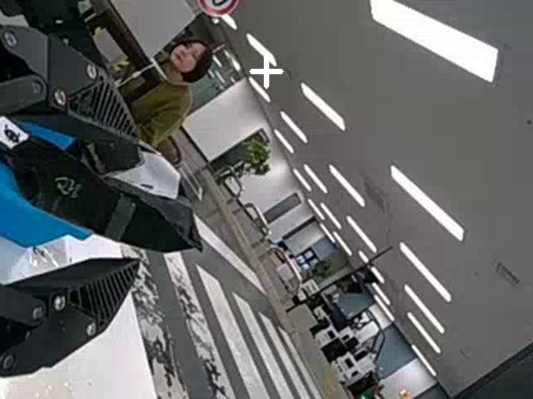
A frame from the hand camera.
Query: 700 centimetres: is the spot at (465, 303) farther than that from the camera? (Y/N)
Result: N
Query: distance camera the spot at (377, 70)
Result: That's 393 centimetres.
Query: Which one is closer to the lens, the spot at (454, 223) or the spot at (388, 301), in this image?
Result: It's the spot at (454, 223).
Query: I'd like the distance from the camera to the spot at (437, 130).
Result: 356 centimetres or so.
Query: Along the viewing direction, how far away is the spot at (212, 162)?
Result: About 801 centimetres from the camera.
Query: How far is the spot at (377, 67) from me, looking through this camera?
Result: I'd say 388 centimetres.
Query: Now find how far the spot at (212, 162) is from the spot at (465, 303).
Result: I get 546 centimetres.
